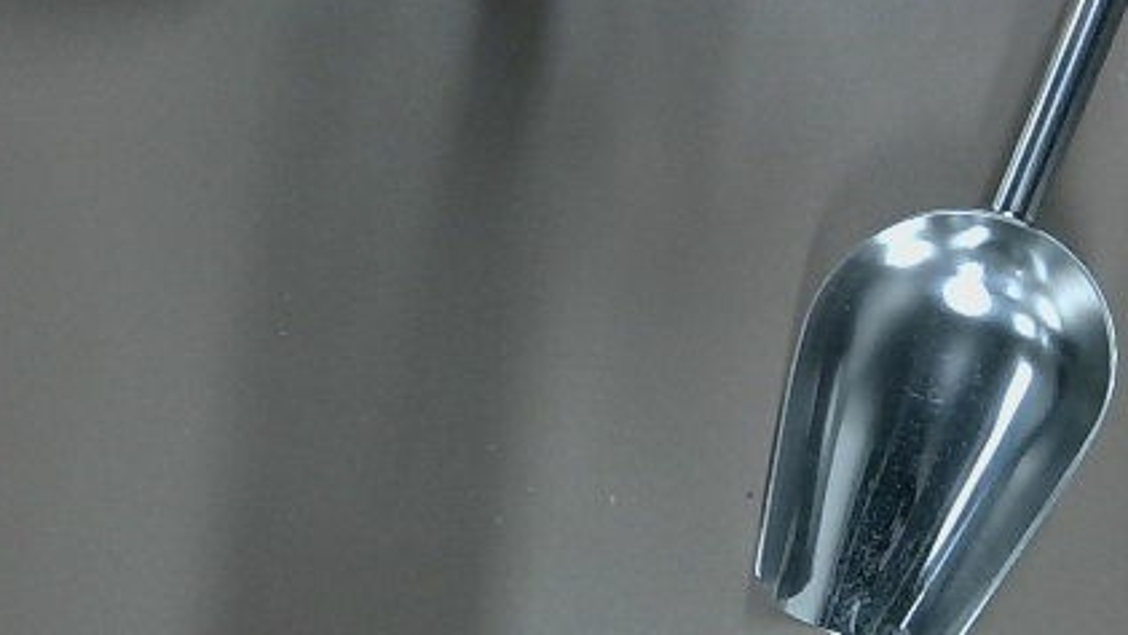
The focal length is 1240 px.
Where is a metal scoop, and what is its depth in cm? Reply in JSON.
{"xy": [947, 392], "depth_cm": 39.2}
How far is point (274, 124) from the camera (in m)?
0.41
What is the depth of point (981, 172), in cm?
42.0
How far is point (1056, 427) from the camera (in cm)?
38.7
